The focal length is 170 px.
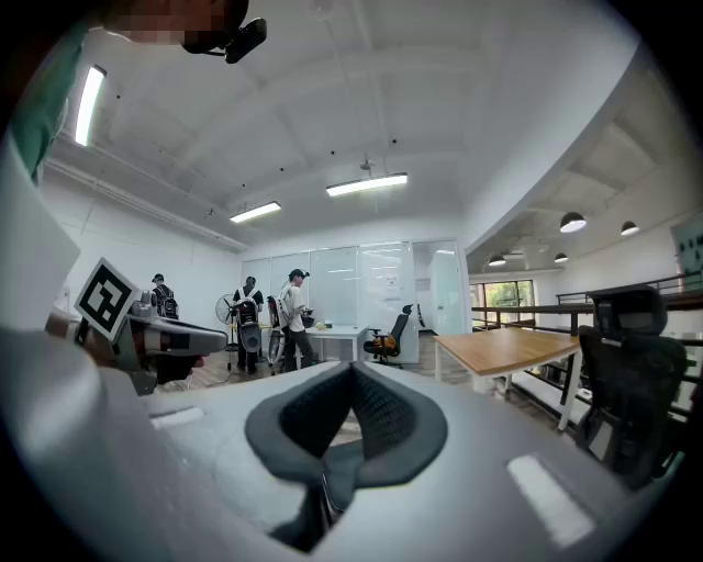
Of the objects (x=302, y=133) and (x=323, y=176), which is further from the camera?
(x=323, y=176)

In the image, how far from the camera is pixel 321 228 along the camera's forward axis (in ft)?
12.544

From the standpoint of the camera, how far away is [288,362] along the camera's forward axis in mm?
2303

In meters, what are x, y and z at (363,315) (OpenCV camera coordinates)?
(0.205, 0.744, 3.248)

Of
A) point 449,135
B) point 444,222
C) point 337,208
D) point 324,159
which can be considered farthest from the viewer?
point 337,208

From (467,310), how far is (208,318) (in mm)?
5760

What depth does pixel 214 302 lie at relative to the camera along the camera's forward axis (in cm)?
345.8

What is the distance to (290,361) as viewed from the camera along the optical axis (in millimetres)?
2306

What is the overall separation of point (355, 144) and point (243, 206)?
3.147 meters

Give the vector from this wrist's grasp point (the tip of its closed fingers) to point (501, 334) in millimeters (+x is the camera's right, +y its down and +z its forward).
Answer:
(1507, 513, 1189)

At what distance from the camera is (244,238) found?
4402 millimetres

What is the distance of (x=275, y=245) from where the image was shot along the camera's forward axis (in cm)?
407.4

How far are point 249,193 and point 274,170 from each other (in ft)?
3.060

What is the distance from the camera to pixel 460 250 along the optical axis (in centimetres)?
300.7

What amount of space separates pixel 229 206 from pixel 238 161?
1.615m

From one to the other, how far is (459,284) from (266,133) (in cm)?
444.5

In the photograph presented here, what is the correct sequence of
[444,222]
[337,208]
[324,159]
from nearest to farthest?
[324,159], [444,222], [337,208]

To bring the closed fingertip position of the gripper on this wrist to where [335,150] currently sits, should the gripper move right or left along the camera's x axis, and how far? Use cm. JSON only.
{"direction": "left", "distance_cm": 29.9}

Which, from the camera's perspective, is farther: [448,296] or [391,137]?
[448,296]

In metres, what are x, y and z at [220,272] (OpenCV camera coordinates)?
(-3.508, -0.147, 3.712)

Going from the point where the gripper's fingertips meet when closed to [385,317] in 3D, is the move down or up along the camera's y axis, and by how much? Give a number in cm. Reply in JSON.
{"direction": "down", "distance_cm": 71.6}

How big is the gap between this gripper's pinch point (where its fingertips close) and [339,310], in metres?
3.330

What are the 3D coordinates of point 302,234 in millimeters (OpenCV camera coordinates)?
(-1234, -1085, 3919)

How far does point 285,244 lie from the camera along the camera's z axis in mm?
4003

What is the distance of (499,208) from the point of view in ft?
5.610

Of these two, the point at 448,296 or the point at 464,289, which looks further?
the point at 448,296

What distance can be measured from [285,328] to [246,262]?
309.8 centimetres
